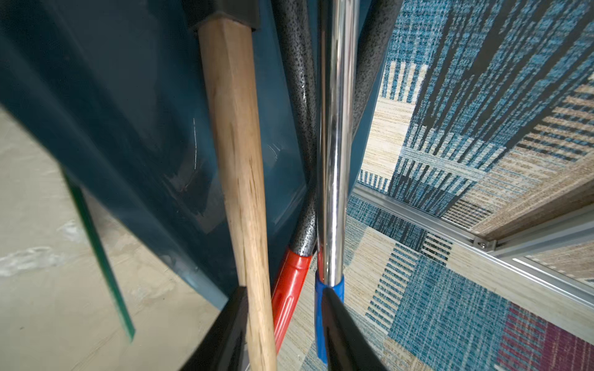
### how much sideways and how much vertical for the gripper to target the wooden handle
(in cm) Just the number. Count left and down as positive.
(+2.7, -9.9)

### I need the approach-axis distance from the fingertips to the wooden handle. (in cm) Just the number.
4.3

